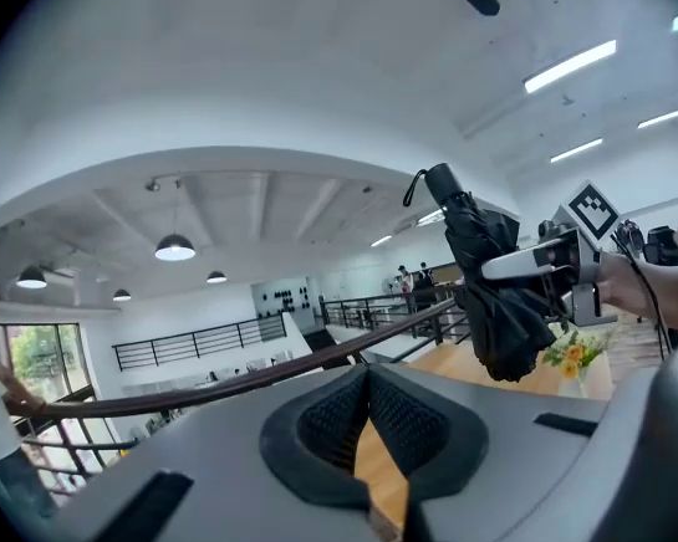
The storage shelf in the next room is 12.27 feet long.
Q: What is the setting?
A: It is a bright indoor space with white walls, an upper level and railings.
Q: How far away does the spot at (487, 177) sit from the point where this was shot (cm)? Round it. Don't use digits.
A: two hundred seventy-seven centimetres
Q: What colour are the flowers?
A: The flowers are yellow-orange.
Q: Which is at less depth: the umbrella @ (487, 286) or the spot at (394, 124)?
A: the umbrella @ (487, 286)
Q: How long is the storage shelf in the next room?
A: 12.27 feet
Q: Determine whether the spot at (396, 152) is located at a distance greater than 110 centimetres from the camera.
A: yes
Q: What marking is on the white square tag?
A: A black and white fiducial-style pattern
Q: How far is the spot at (394, 124) from the umbrella @ (487, 286) (cm)? Round it. Don't use digits.
A: two hundred fourteen centimetres
